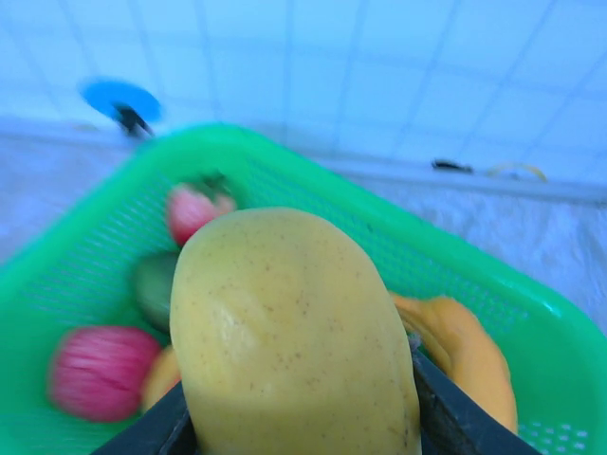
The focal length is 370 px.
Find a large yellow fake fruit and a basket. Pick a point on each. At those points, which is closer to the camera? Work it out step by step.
Large yellow fake fruit: pixel (289, 336), depth ≈ 6.6 cm
Basket: pixel (66, 283), depth ≈ 25.7 cm
Depths: 6.6 < 25.7
Closer: large yellow fake fruit
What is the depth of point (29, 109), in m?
0.445
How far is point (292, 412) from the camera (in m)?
0.062
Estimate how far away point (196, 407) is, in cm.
6.4
